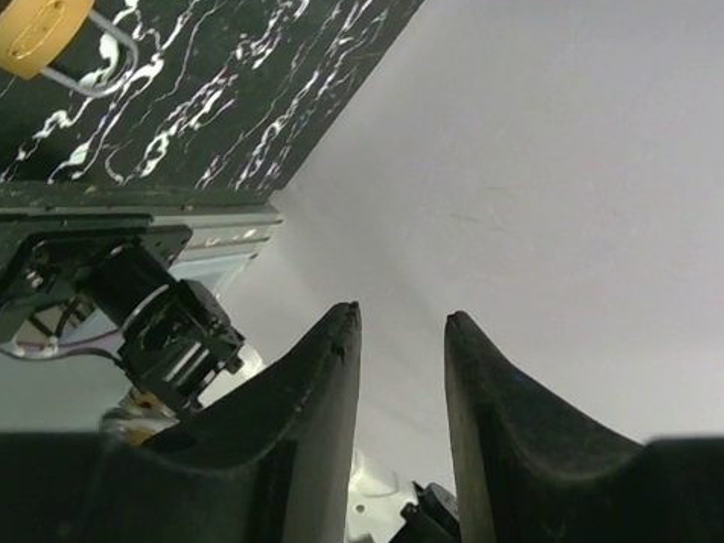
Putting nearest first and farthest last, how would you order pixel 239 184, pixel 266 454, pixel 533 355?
pixel 266 454 < pixel 239 184 < pixel 533 355

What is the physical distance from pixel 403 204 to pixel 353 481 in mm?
350

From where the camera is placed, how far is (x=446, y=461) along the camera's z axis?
0.792m

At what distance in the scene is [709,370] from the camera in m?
0.683

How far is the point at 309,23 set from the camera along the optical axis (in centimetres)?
56.3

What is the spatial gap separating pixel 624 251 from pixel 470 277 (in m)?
0.173

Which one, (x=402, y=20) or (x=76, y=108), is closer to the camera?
(x=76, y=108)

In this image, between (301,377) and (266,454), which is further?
(301,377)

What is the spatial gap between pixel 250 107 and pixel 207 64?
9.7cm

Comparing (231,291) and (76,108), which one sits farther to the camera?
(231,291)

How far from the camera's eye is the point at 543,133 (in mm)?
717

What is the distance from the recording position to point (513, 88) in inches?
28.44

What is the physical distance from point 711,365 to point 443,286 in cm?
30.4

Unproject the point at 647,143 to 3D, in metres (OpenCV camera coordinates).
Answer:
(0.308, -0.138, 0.682)

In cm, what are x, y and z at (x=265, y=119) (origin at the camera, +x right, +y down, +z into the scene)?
(-9.1, -14.6, 63.2)

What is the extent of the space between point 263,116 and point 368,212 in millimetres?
211

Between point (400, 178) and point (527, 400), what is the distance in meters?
0.698

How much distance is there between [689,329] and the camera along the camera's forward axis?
2.253 feet

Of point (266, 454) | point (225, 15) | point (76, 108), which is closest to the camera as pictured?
point (266, 454)

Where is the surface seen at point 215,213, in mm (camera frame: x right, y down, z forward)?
(-152, -61, 698)

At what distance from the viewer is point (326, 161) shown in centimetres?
80.0

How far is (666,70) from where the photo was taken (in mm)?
668

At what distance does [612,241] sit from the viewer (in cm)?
70.4
